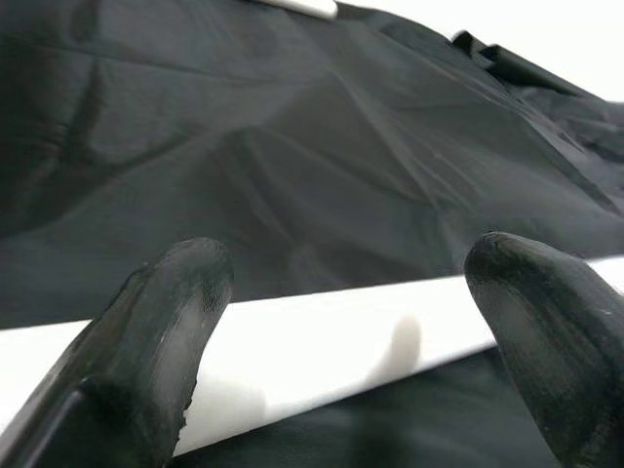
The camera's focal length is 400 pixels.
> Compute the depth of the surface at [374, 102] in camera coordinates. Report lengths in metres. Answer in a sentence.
I'd estimate 0.35 meters.
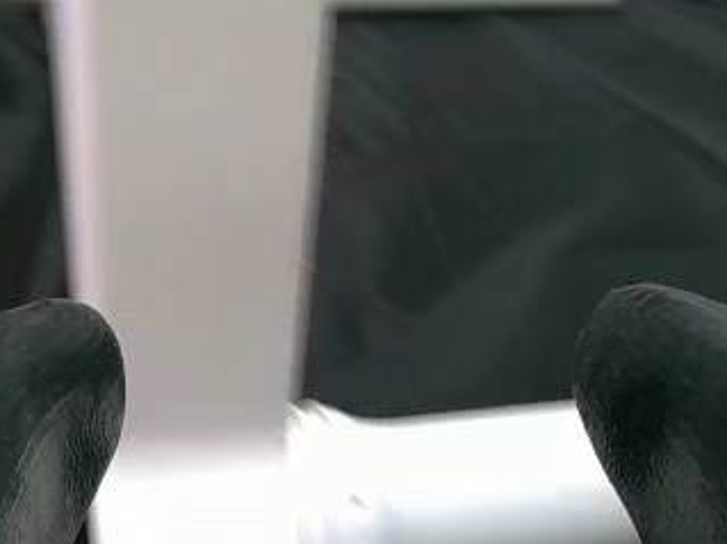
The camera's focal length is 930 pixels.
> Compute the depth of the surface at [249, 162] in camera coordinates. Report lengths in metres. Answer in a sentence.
I'd estimate 0.14 meters.
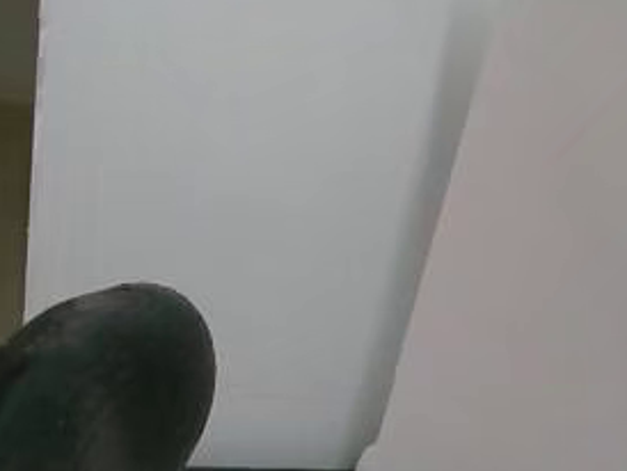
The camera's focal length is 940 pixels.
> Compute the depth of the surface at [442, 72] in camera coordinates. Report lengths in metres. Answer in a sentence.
I'd estimate 0.48 meters.
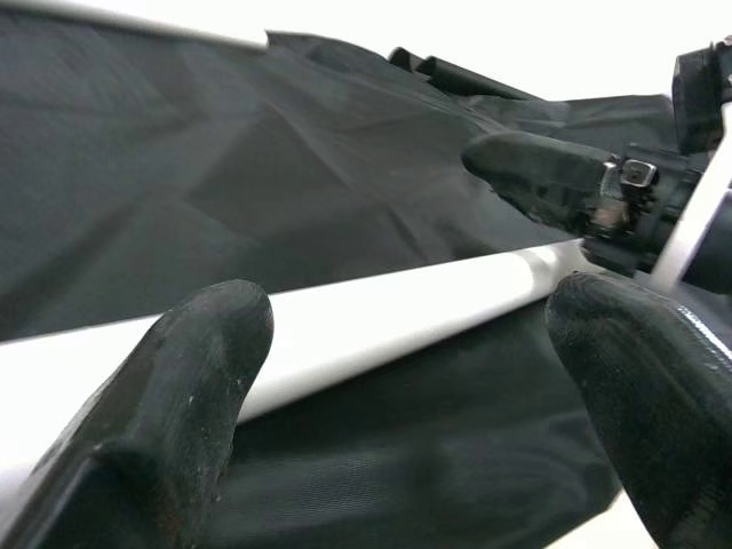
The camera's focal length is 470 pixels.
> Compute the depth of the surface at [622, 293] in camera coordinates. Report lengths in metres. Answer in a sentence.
I'd estimate 0.08 meters.
